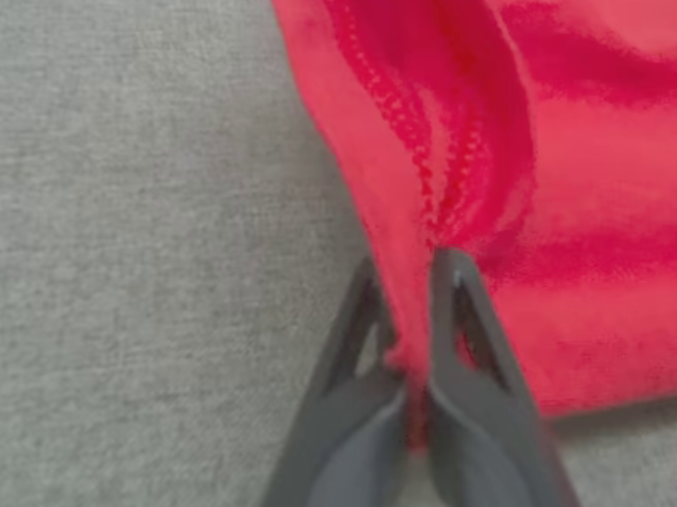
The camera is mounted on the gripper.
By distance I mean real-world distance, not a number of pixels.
<question>What distance separates the spot at [21, 109] from the spot at [569, 69]? Reply in plain English.</question>
<answer>I get 11.4 cm.</answer>
<question>What's nearer the camera in this picture, the spot at [74, 364] or the spot at [296, 166]? Reply in plain English.</question>
<answer>That's the spot at [74, 364].</answer>
<question>is the spot at [272, 85] behind the spot at [186, 432] depth-wise</question>
<answer>Yes.</answer>
<question>Give me the range from the camera to the spot at [551, 311]. Reply in plain English.</question>
<answer>Approximately 12.3 cm.</answer>
<question>If I'm looking through this camera, how far away is the spot at [21, 109]? Reply in plain English.</question>
<answer>Somewhere near 16.9 cm.</answer>
<question>In three-dimensional space, how far apart are the spot at [74, 364] and the spot at [551, 311]? Reply in plain English.</question>
<answer>Just about 7.6 cm.</answer>
